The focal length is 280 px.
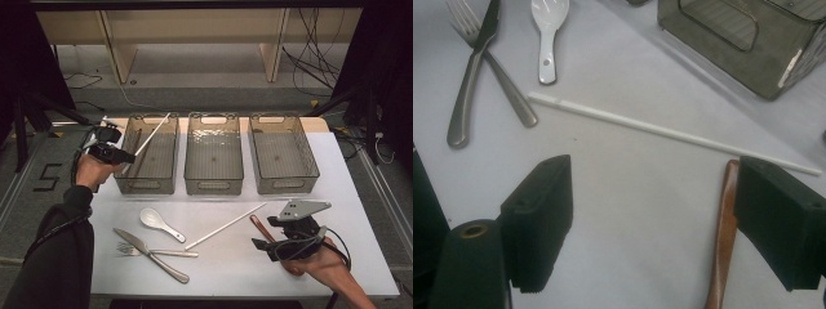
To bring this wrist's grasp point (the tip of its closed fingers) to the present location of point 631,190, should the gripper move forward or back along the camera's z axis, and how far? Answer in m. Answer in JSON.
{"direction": "forward", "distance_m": 0.095}

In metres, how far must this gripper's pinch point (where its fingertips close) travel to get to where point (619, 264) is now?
0.096

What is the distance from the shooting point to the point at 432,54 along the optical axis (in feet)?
1.000

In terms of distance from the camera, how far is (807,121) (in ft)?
0.736

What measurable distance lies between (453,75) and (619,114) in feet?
0.585

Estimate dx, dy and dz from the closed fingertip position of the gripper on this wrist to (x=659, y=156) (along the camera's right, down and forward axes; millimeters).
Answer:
(19, -5, 108)

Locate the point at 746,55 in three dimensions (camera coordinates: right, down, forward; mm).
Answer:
(103, -80, 224)

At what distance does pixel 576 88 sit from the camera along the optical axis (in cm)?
26.4

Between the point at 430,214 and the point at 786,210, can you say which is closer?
the point at 786,210

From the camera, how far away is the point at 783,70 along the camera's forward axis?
20.7cm

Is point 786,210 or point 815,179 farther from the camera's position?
point 815,179

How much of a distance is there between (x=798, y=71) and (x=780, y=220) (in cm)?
19.2

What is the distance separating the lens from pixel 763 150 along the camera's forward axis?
21.5 cm

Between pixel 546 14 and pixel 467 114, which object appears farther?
pixel 546 14

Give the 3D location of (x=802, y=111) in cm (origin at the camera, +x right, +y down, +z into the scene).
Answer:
(15.3, -3.6, 22.9)

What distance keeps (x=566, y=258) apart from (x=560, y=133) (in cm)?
10.2

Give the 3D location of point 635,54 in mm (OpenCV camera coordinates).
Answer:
(16, -100, 280)

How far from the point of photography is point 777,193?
0.076 metres

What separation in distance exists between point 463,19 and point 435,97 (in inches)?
4.64

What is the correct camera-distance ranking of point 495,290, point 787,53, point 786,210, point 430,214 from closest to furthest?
1. point 495,290
2. point 786,210
3. point 787,53
4. point 430,214

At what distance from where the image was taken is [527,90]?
267mm

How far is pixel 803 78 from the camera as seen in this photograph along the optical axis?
0.246m

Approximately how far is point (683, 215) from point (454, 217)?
0.544 ft

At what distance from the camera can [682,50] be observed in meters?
0.278

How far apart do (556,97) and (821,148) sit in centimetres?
22.4

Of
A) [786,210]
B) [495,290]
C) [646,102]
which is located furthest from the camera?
[646,102]

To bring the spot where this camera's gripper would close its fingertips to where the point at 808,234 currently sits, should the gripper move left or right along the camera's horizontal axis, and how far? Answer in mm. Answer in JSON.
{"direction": "right", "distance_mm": 34}
